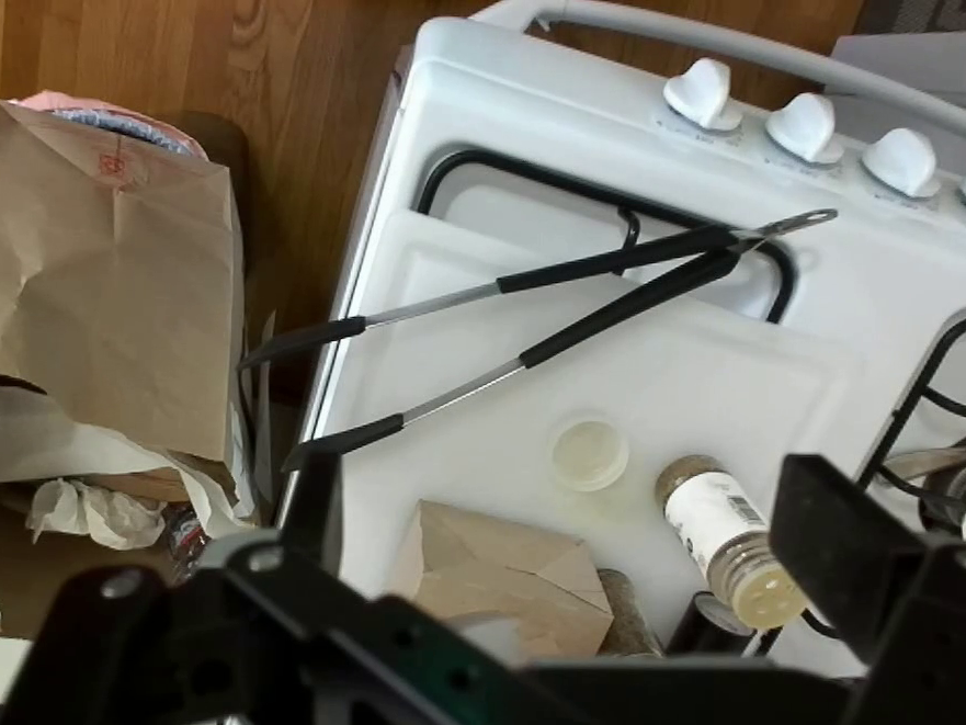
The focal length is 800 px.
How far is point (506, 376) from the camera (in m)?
0.443
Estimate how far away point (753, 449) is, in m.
0.475
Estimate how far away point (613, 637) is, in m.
0.449
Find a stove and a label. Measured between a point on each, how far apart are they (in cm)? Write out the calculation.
Stove: pixel (879, 246), depth ≈ 46.9 cm
Label: pixel (715, 513), depth ≈ 42.3 cm
Offset across the image ≈ 18.8 cm
Depth offset = 46.9 − 42.3 = 4.6 cm
Total distance = √(offset across the image² + depth offset²) = √(18.8² + 4.6²) = 19.4 cm
